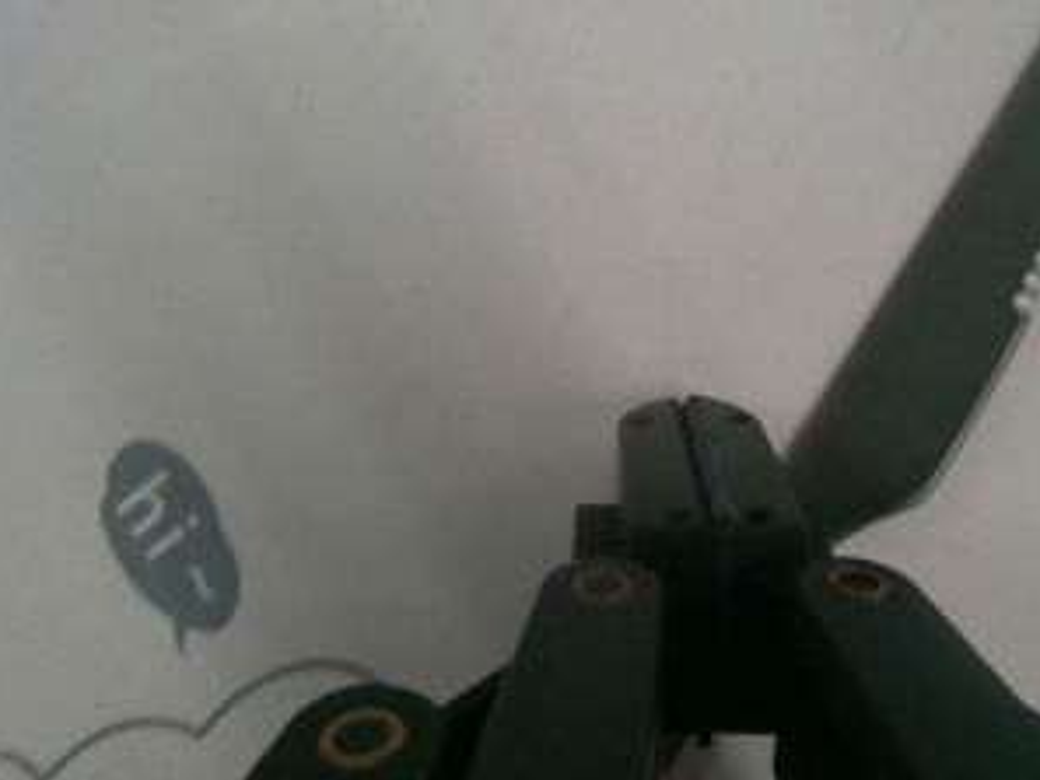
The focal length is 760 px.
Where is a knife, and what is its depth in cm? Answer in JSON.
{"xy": [989, 299], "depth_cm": 10.8}
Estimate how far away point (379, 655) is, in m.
0.115
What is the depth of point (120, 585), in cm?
11.9
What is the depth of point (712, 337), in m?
0.112
